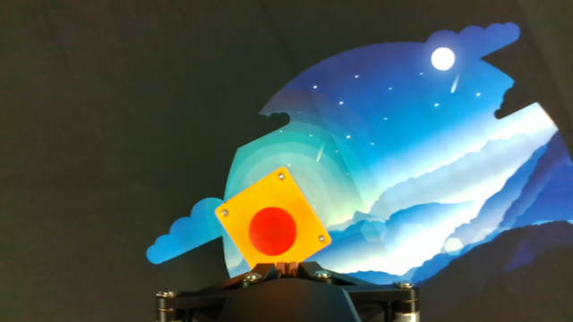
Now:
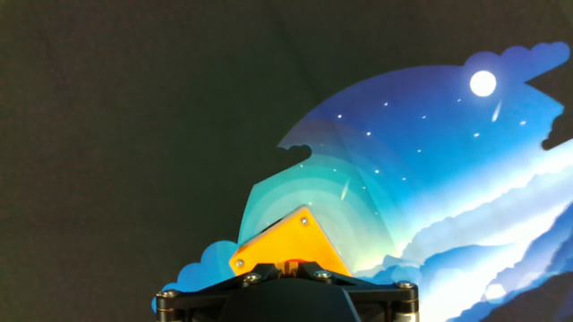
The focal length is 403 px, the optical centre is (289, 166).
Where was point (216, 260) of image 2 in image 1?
[204, 214]
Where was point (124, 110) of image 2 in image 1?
[121, 79]
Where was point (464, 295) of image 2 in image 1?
[425, 248]
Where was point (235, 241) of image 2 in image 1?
[222, 198]
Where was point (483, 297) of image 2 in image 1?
[443, 249]
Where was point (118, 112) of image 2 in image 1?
[115, 81]
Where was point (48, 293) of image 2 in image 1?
[49, 245]
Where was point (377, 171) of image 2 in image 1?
[348, 136]
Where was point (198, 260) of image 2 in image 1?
[188, 215]
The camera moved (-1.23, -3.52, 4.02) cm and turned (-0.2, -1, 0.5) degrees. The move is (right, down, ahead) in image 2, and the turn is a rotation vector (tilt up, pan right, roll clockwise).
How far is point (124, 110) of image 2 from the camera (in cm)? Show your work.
In image 1: (121, 79)
Lens distortion: small
With the camera's turn undone = (121, 79) rotated by (0.2, 1, -0.5) degrees = (128, 80)
Disparity in y = 80 − 110 = -30 px
Pixels from centre = 80 − 166 = -86 px
Depth = (focal length × move down − pixels from centre × move ahead) / disparity = (403 × (-3.52) − (-86) × 4.02) / (-30) = (-1418.56 − (-345.72)) / (-30) = -1072.84 / (-30) = 35.8 cm
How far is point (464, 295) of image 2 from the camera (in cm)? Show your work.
In image 1: (425, 248)
Lens distortion: small
With the camera's turn undone = (425, 248) rotated by (0.2, 1, -0.5) degrees = (433, 246)
Disparity in y = 246 − 295 = -49 px
Pixels from centre = 246 − 166 = 80 px
Depth = (focal length × move down − pixels from centre × move ahead) / disparity = (403 × (-3.52) − 80 × 4.02) / (-49) = (-1418.56 − 321.6) / (-49) = -1740.16 / (-49) = 35.5 cm
